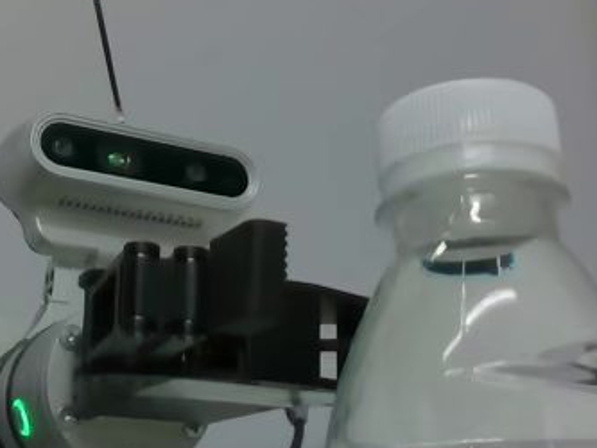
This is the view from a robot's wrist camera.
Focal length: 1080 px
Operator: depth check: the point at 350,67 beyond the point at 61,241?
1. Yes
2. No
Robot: 1
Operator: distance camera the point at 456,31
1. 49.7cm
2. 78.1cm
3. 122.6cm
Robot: 2
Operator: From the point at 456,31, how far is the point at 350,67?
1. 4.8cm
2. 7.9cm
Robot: 2
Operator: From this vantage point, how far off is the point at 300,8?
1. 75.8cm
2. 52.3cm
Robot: 1
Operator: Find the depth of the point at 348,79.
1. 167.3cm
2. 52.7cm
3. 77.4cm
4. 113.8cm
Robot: 3
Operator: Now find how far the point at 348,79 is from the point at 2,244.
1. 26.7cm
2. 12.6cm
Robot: 1
